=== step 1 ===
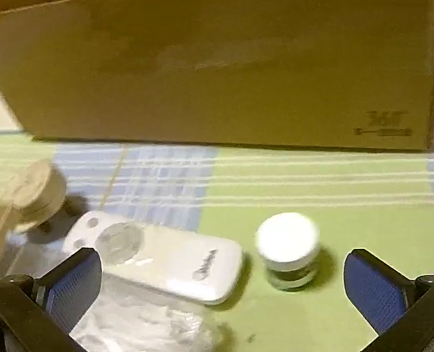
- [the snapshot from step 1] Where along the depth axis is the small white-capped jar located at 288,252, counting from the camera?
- 21.4 centimeters
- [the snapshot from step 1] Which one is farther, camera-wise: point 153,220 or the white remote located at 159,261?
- point 153,220
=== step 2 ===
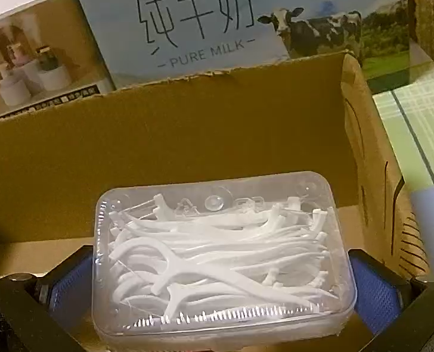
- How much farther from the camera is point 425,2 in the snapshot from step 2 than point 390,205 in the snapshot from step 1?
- 17.1 centimeters
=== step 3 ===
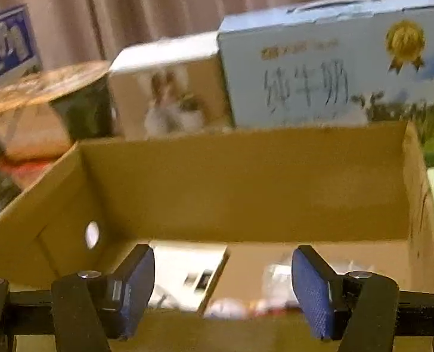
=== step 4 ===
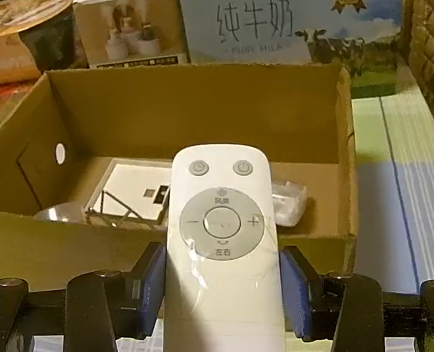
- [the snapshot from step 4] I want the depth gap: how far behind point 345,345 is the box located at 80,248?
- 24.6 centimeters
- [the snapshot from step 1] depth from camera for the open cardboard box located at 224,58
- 25.1 centimeters
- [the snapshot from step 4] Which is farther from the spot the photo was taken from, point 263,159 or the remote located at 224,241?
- point 263,159
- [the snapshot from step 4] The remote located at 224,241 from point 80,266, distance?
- 22.6 centimeters
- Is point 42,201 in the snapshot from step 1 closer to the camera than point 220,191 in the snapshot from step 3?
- yep
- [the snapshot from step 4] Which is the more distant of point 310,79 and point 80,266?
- point 310,79
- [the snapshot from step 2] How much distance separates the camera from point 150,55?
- 35.1 centimeters
